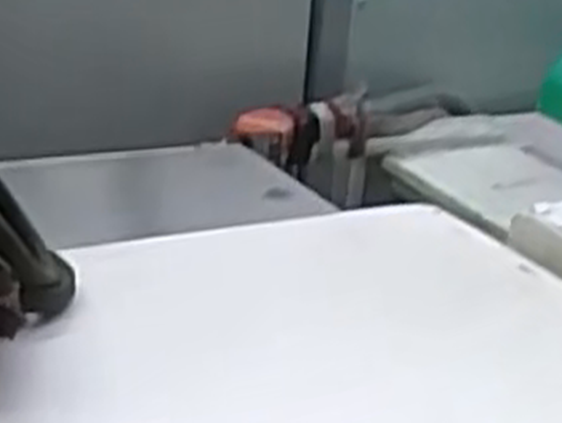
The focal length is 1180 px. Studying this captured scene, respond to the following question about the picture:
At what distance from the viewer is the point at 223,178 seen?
0.958 metres

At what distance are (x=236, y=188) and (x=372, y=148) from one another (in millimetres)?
437

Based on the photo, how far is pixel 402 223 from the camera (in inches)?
34.51

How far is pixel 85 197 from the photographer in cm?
93.5

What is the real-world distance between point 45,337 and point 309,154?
2.362ft

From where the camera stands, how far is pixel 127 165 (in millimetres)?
955

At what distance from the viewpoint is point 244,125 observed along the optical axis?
1.250m

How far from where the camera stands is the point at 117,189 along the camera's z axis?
0.947 metres

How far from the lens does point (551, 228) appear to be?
2.852 feet

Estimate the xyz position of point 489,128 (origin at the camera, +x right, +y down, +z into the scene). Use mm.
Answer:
(266, -106, 1503)

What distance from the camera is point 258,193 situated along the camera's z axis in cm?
93.7

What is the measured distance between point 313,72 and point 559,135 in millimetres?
317

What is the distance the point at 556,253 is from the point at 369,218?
0.144 m

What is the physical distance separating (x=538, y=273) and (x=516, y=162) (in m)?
0.619

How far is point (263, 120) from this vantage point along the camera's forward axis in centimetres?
126.2

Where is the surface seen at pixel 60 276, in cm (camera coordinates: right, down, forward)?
(-12.1, 3.6, 66.7)

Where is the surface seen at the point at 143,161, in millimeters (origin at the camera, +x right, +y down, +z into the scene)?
(-108, -39, 956)
